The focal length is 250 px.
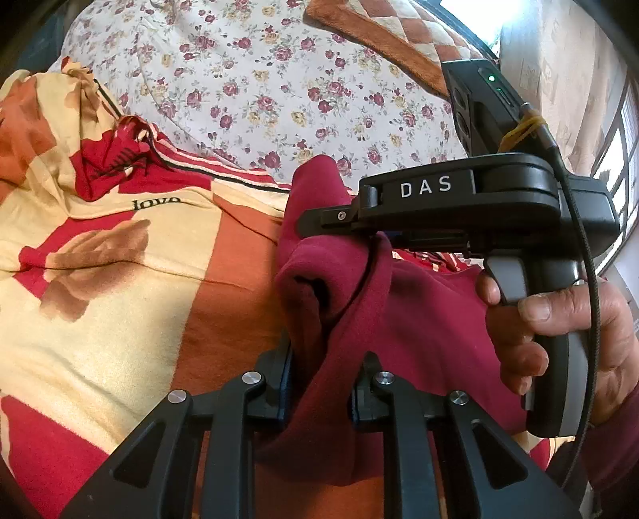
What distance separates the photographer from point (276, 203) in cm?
32.2

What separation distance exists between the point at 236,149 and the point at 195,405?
0.338 m

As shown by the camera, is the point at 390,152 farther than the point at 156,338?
Yes

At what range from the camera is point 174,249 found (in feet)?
0.564

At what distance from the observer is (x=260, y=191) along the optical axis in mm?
316

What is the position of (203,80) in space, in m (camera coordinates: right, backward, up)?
(-0.179, -0.262, 0.288)

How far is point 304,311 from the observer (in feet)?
0.311

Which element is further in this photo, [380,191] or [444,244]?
[444,244]

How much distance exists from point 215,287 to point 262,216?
13.9 cm

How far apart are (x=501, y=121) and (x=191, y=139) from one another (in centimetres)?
36.1

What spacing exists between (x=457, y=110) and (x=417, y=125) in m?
0.338

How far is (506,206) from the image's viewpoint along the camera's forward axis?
61 millimetres

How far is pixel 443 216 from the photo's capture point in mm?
78

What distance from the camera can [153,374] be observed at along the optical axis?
10.1 centimetres

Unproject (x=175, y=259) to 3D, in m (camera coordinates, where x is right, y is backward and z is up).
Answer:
(-0.111, -0.165, 0.006)

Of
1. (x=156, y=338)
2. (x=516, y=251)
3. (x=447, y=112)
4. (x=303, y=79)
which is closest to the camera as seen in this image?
(x=516, y=251)

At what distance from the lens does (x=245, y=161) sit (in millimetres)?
321
